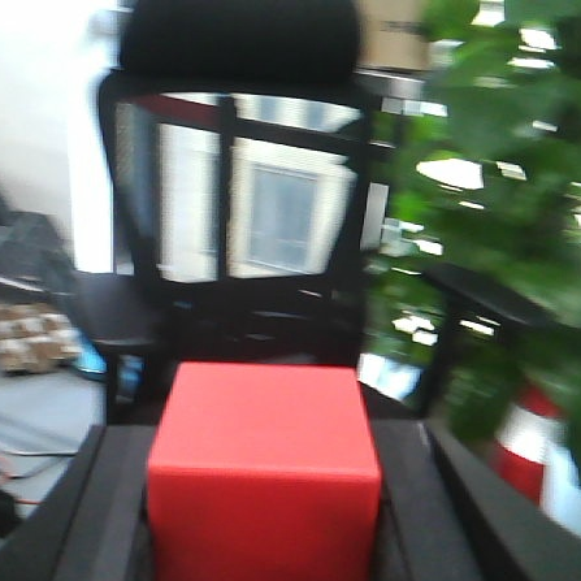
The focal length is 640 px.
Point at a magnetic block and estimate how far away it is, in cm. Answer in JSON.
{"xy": [264, 488], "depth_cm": 8.1}
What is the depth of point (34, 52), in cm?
218.0
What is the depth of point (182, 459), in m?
0.082
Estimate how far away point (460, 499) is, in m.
0.082
